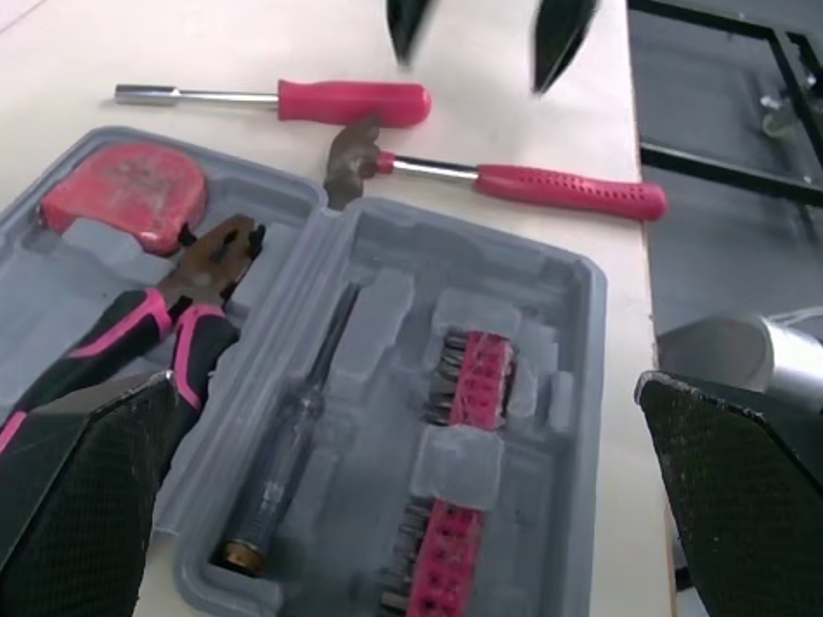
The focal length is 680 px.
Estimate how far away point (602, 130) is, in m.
0.419
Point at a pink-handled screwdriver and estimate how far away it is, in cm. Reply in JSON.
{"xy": [333, 101], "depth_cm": 37.5}
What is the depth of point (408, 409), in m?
0.247
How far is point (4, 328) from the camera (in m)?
0.250
